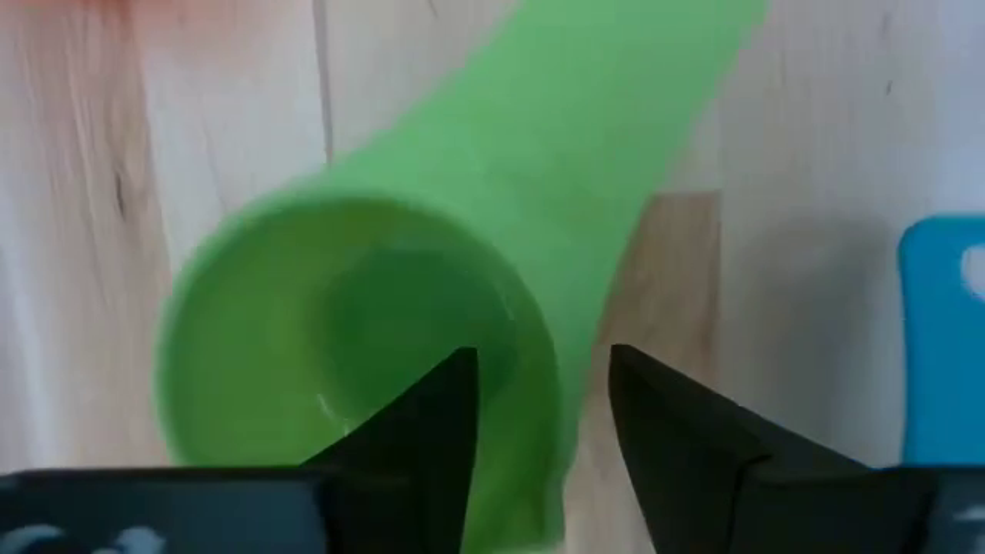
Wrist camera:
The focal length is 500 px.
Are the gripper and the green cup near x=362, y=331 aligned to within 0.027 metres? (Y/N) N
